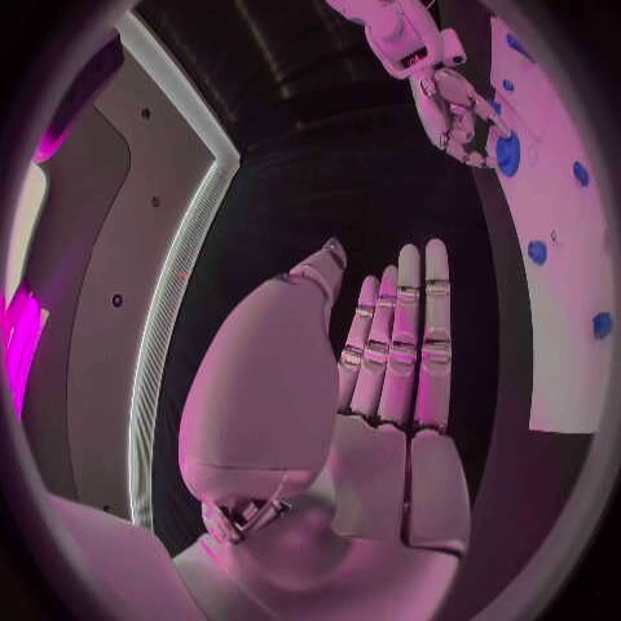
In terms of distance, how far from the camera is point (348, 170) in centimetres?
83.2

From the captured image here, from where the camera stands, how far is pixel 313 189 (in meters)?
0.888
